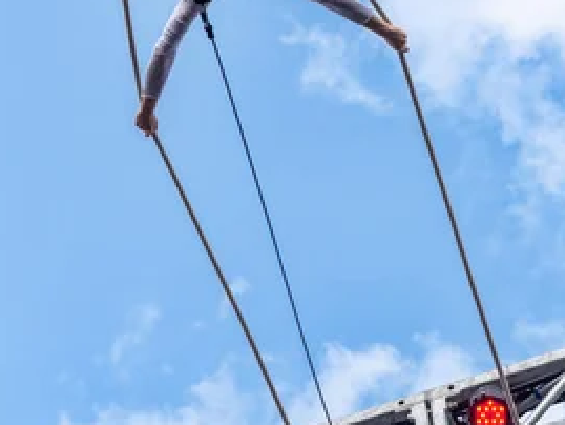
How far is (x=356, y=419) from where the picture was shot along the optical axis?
38.9ft

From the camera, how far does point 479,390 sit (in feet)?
37.6

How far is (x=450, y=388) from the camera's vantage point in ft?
38.3

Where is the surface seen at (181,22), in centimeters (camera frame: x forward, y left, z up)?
(871, 52, 99)

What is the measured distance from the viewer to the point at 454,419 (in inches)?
459

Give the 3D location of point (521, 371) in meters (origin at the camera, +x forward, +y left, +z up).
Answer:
(11.58, -1.65, -1.09)

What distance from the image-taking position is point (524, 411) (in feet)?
38.7

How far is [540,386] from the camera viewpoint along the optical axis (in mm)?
11763

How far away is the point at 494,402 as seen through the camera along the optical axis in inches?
446

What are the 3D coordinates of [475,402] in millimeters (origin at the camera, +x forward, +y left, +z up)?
(11382, -1307, -1285)

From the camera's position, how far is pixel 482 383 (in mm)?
11501

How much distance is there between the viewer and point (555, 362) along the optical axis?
11511 mm
